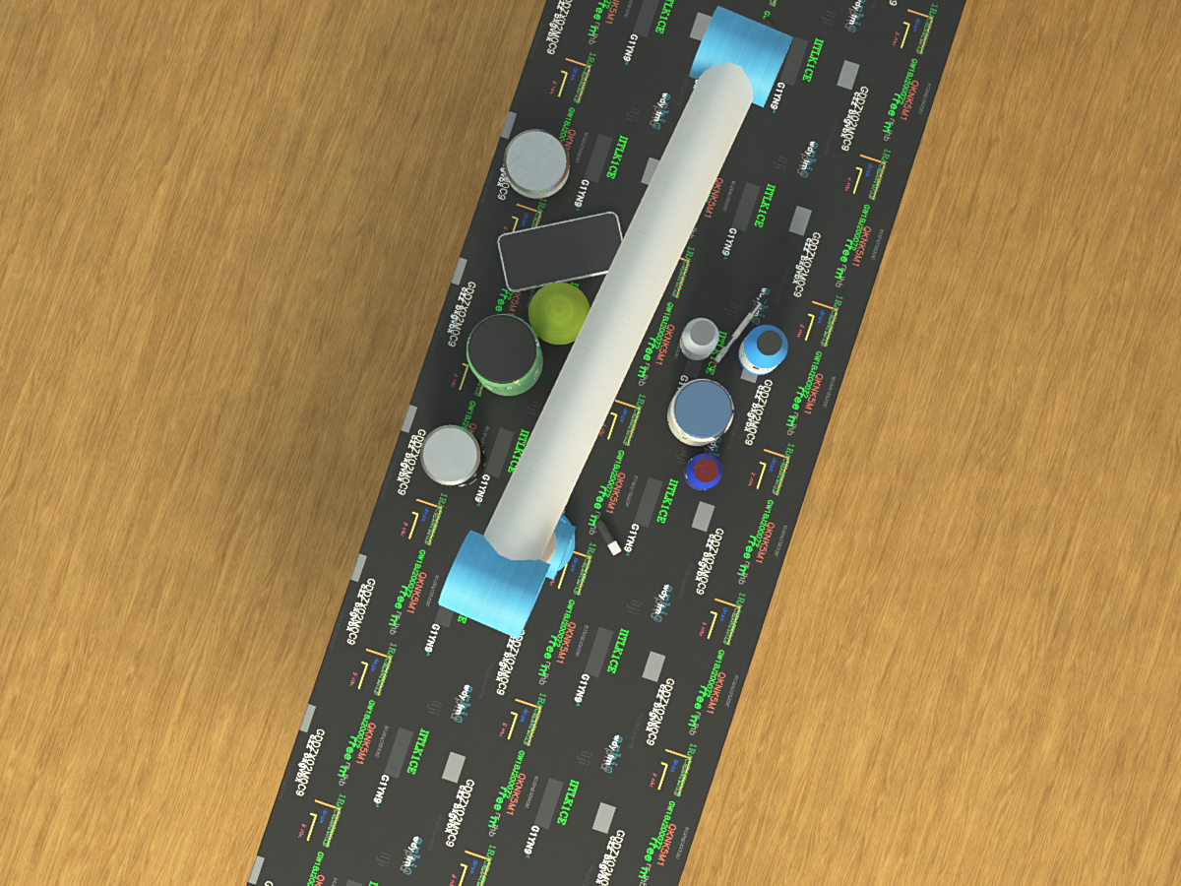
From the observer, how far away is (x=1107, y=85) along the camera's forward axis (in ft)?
10.251

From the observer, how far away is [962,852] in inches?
119.97

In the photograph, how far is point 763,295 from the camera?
2.146 m

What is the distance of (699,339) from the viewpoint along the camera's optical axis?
2035mm

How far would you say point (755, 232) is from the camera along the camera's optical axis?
2.157 meters

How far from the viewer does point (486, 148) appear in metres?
3.122

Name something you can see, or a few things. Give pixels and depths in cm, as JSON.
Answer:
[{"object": "phone", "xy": [560, 251], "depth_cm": 214.9}, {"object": "jar", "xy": [700, 411], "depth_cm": 202.1}]

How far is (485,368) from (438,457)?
0.128 meters

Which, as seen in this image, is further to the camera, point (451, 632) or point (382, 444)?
point (382, 444)

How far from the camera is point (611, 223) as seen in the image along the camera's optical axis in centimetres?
215.0

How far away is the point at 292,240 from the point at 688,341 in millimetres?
1280

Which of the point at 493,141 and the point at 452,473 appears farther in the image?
the point at 493,141

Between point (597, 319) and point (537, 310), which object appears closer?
point (597, 319)

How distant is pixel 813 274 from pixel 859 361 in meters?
0.969

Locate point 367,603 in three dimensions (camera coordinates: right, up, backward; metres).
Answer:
(-0.287, -0.207, -2.133)

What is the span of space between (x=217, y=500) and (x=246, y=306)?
0.367 metres

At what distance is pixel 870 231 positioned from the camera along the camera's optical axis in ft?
7.077

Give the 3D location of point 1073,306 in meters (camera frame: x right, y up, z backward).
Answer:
(0.904, 0.255, -3.102)
